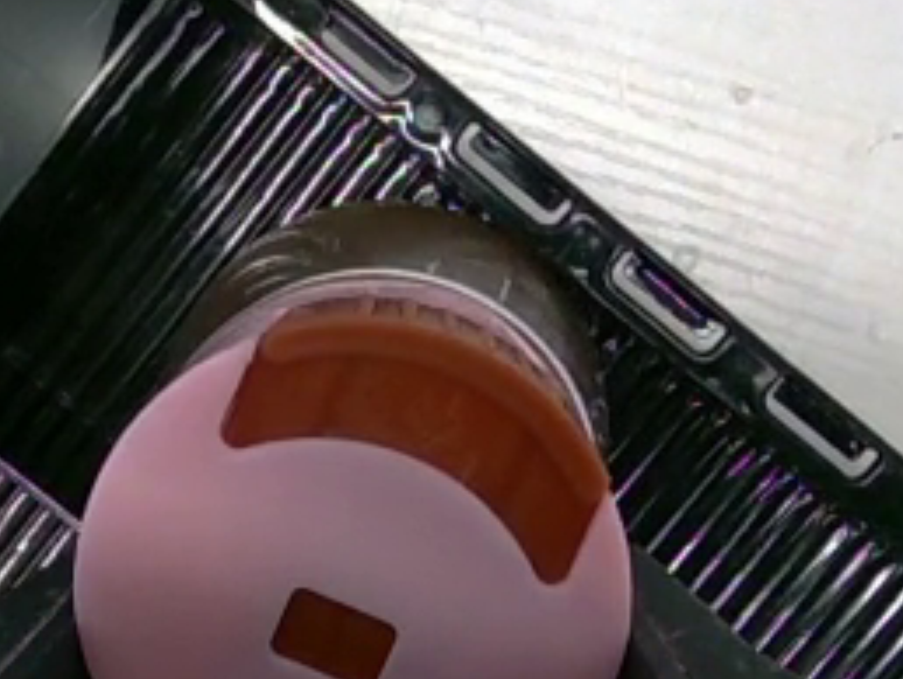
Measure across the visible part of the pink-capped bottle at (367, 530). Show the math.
Actual size ~ 4.4 cm
Edges: (82, 530), (621, 530)
Apparent size = 621 - 82 = 539 px
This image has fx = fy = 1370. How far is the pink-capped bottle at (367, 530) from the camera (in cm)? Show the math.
Distance from the camera = focal length * actual size / apparent size = 1370 * 4.4 / 539 = 11.2 cm
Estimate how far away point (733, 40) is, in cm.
22.9
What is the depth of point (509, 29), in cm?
23.0
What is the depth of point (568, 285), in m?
0.188
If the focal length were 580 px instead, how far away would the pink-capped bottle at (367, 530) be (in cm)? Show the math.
Distance from the camera = focal length * actual size / apparent size = 580 * 4.4 / 539 = 4.7 cm
